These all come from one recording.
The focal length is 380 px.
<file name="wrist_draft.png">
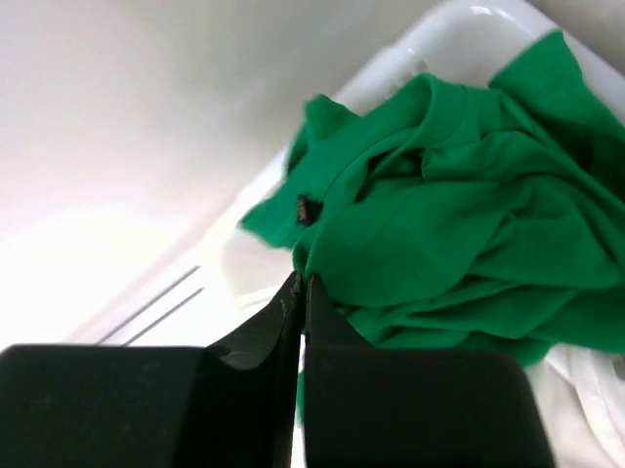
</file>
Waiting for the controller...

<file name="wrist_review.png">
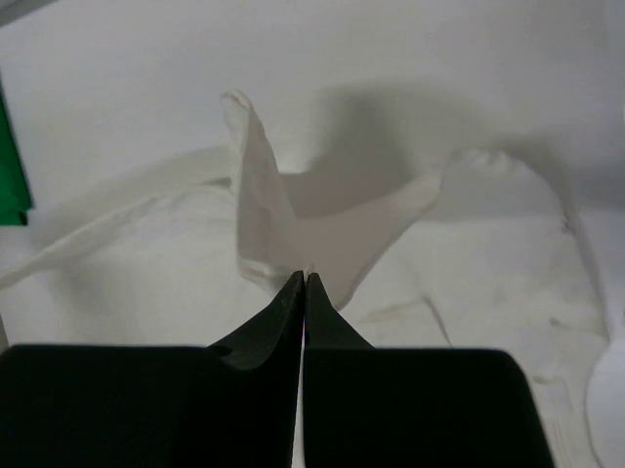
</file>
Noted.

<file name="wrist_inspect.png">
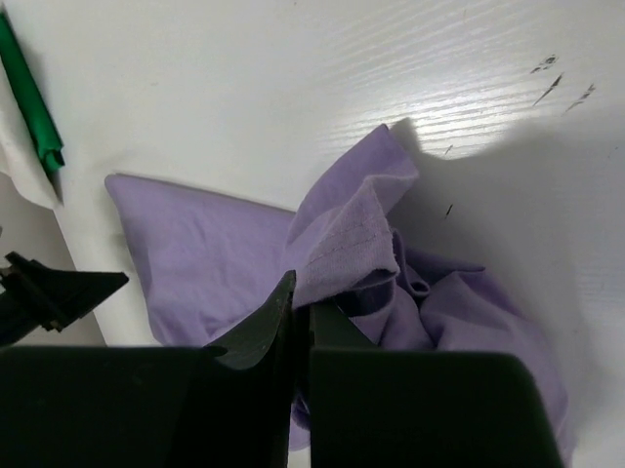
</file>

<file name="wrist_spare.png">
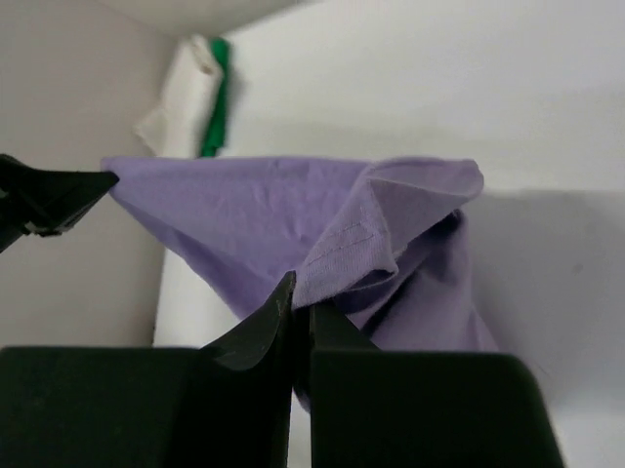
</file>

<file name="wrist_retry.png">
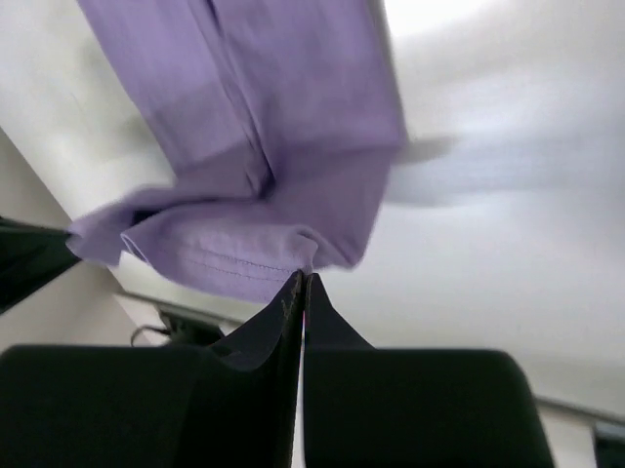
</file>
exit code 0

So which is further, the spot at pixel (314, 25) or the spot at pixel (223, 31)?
the spot at pixel (223, 31)

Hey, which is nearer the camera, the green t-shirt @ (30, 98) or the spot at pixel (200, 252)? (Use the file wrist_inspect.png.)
the spot at pixel (200, 252)

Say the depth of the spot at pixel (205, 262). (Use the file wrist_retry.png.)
~0.198 m

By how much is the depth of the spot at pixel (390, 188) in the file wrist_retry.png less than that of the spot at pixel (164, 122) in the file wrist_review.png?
0.182 m

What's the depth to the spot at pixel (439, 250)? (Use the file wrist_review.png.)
~0.317 m

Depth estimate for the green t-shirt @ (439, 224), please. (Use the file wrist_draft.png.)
~0.156 m

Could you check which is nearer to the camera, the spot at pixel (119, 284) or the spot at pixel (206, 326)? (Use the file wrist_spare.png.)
the spot at pixel (206, 326)

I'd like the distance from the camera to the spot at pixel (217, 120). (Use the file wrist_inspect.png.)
~0.328 m

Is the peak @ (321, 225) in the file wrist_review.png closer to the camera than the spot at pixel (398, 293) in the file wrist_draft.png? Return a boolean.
false

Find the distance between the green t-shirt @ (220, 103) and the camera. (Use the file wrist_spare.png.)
~0.718 m

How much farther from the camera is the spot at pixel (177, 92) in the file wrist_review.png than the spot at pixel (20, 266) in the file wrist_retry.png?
0.106 m

